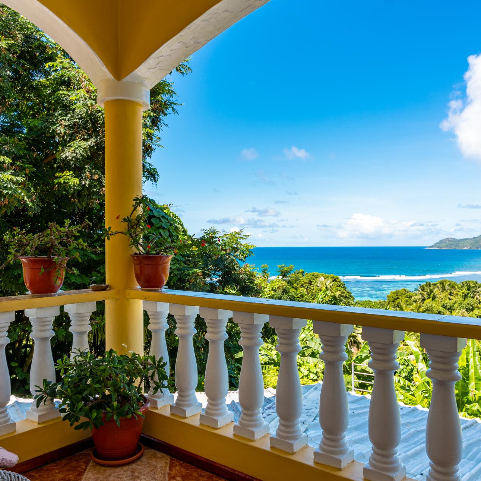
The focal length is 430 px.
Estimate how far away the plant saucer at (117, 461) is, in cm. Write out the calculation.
Edges: (91, 457), (144, 450)
Real size ≈ 25.1 cm
Size in the image = √((144 - 91)² + (457 - 450)²) = 53 px
Depth = focal length · real size / size in the image = 430 · 25.1 / 53 = 203.6 cm
